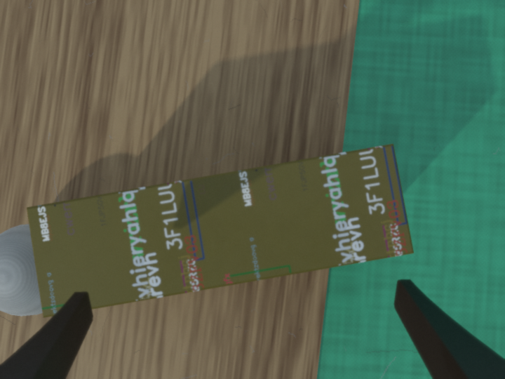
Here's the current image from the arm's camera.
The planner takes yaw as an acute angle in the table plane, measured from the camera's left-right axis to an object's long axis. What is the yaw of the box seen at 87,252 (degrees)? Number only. 10
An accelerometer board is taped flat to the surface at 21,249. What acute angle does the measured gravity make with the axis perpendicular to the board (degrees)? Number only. 36
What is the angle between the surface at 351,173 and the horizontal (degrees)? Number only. 0
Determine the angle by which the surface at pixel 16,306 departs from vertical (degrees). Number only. 49
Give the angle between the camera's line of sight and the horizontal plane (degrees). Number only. 88
